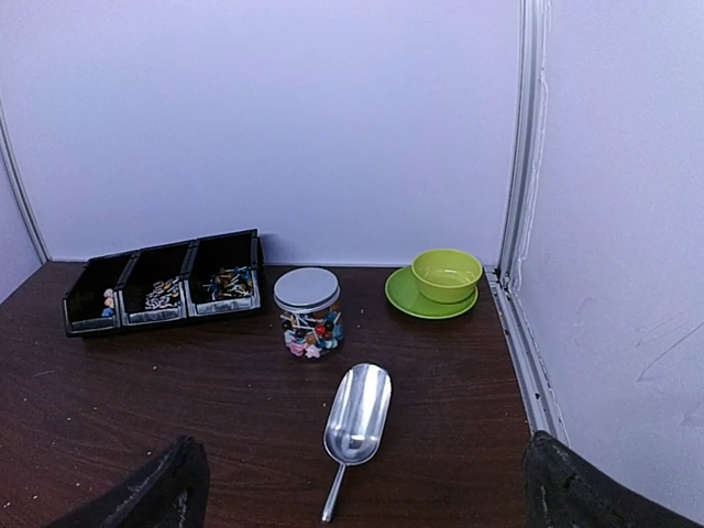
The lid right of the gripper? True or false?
false
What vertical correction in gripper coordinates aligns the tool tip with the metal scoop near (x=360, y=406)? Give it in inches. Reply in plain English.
Move the gripper 7.9 inches down.
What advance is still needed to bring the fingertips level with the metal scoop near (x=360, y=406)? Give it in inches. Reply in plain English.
8.5 inches from the fingertips.
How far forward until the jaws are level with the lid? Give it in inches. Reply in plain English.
About 14.1 inches.
